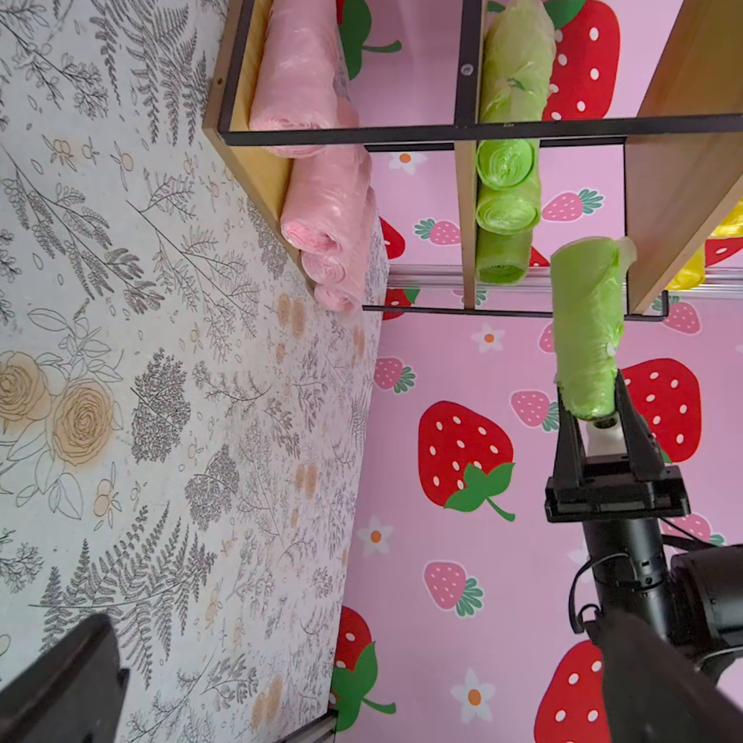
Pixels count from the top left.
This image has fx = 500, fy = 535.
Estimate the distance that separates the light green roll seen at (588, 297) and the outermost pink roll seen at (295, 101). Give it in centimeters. 24.0
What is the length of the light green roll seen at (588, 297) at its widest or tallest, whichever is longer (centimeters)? 12.7
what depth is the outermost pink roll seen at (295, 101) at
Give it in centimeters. 34.8
